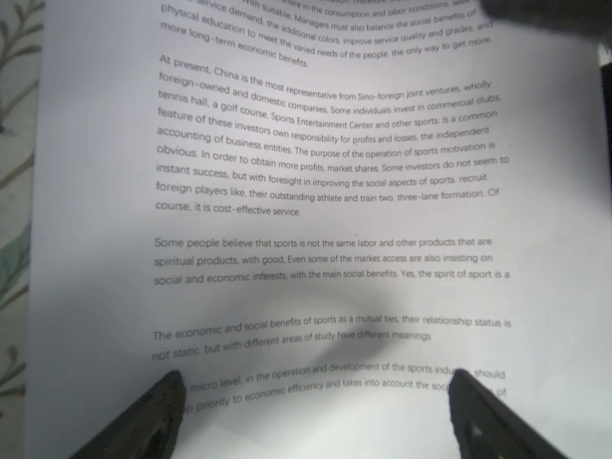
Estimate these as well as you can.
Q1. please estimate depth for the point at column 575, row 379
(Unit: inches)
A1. 4.3 in.

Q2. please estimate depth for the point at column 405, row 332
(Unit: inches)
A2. 4.9 in.

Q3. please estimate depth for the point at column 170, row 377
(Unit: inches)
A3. 3.5 in.

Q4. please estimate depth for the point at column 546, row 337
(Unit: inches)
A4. 4.4 in.

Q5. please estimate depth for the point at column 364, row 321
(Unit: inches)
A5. 4.9 in.

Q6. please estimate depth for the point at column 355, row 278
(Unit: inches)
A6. 4.9 in.

